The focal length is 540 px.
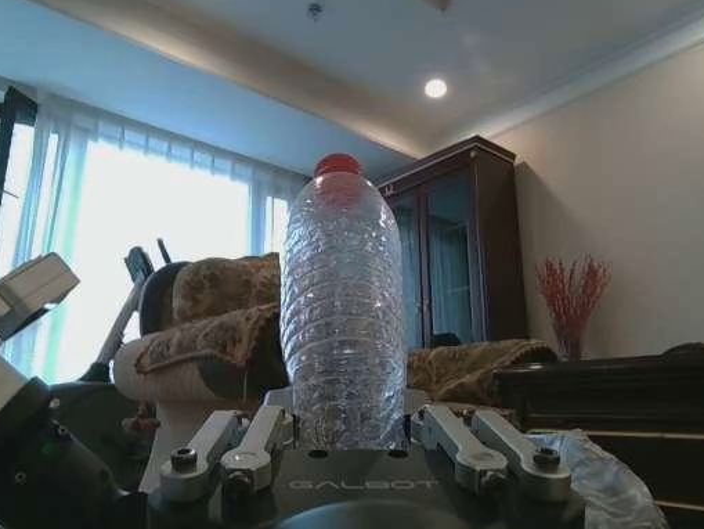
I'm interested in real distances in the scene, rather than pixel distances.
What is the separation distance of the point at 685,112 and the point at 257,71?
2.403 meters

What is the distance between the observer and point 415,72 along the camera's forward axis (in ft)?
11.690

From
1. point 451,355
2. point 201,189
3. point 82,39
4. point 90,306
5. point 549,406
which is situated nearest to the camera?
point 549,406

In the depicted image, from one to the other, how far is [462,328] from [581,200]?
1037 millimetres

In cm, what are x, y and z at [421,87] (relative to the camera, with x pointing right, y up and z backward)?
(46.3, 119.5, -373.6)

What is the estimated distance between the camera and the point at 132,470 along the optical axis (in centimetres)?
244.5

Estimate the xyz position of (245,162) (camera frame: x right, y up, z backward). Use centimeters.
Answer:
(-86.5, 82.2, -436.5)

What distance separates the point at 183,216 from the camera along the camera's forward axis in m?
3.947

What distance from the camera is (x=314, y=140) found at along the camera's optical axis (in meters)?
3.961

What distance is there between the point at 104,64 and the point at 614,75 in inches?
117.59

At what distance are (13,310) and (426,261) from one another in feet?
11.169

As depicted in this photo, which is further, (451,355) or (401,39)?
(401,39)

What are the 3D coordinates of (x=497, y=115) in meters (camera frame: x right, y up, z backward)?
(1.014, 1.046, -3.902)

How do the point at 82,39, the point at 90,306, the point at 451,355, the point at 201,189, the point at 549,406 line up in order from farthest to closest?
the point at 201,189 → the point at 90,306 → the point at 82,39 → the point at 451,355 → the point at 549,406

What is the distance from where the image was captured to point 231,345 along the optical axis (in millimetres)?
1150

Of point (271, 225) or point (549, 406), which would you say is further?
point (271, 225)

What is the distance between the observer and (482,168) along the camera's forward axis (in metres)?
3.453

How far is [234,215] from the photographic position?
423.4 cm

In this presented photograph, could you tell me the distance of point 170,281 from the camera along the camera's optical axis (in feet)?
6.154

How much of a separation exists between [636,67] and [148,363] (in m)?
3.126

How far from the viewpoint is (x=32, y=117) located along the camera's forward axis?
11.055 feet

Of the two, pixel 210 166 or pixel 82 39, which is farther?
pixel 210 166

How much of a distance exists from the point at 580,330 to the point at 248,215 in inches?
100.29
